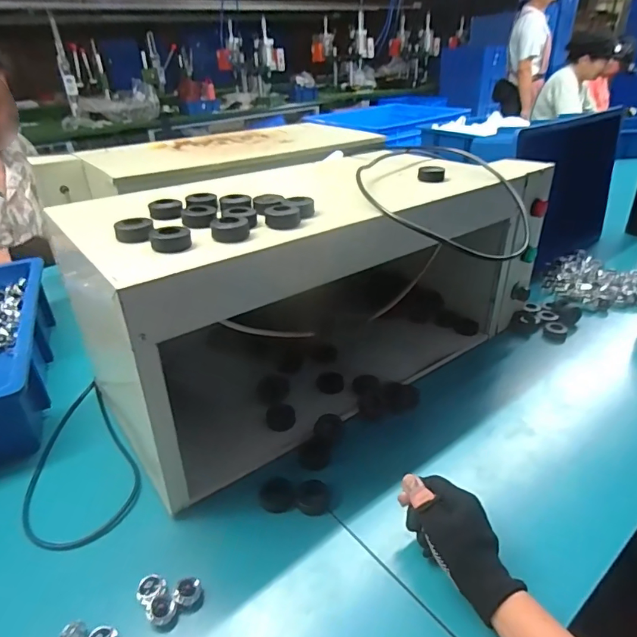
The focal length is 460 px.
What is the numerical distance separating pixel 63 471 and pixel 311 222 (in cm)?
44.3

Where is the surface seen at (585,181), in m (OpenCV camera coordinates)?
(0.727, -0.374, 1.248)

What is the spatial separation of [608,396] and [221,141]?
3.063ft

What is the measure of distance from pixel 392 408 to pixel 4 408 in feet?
1.65

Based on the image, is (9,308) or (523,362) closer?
(523,362)

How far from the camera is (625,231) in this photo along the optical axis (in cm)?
126.9

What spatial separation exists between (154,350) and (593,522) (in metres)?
0.48

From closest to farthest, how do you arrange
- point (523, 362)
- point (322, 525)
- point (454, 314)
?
point (322, 525) < point (523, 362) < point (454, 314)

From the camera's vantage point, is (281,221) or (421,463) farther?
(421,463)

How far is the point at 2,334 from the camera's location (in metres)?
0.85

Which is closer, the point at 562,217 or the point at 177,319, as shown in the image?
the point at 177,319

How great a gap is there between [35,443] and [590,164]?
4.568 feet

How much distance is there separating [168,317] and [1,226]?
1.20 m

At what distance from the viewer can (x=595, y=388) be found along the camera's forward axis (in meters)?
0.71

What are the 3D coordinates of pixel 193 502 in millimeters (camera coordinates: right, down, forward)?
(-140, 206, 512)

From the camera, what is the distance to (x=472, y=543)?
0.41 m

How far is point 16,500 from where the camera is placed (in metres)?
0.54

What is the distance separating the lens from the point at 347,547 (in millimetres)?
473

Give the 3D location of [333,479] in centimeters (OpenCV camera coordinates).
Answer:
(1.8, 19.0, 54.2)

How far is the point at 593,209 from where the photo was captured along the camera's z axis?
126.5 centimetres

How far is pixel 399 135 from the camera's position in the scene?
1.94 m

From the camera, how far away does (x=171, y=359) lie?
0.78 meters

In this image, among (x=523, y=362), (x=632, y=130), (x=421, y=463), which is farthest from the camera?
(x=632, y=130)
